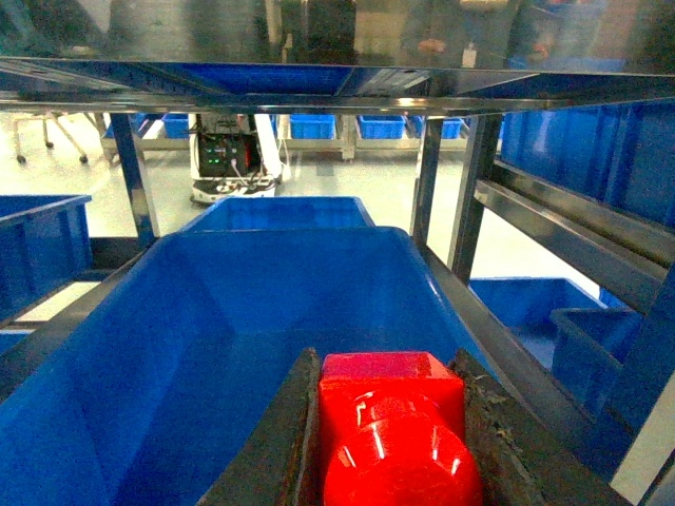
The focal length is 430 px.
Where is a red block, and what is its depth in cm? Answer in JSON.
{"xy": [392, 422], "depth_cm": 7.4}
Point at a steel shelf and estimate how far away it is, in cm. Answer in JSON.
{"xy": [464, 190], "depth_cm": 98.6}
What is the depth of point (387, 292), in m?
0.62
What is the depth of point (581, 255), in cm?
59.5
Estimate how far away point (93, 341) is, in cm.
36.1
